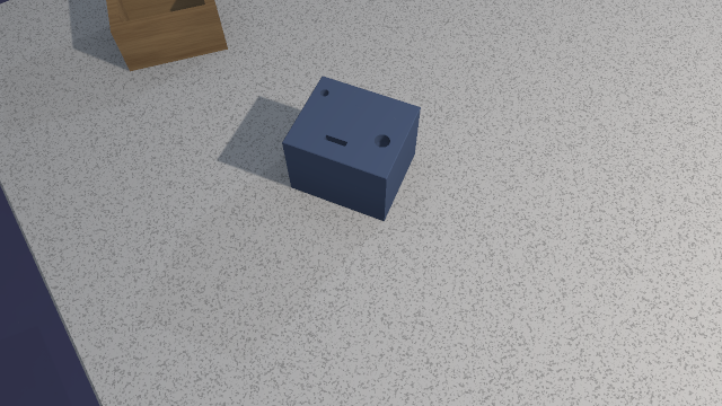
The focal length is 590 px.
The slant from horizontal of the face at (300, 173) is 90 degrees.
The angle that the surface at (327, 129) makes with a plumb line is 90 degrees.
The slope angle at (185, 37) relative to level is 90 degrees.
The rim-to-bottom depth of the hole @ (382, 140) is 0.8 cm.
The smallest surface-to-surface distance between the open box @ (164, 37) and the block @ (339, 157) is 12.8 cm.
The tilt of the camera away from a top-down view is 30 degrees.
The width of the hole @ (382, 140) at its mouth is 1.1 cm.
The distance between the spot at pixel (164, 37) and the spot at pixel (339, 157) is 21.8 cm.
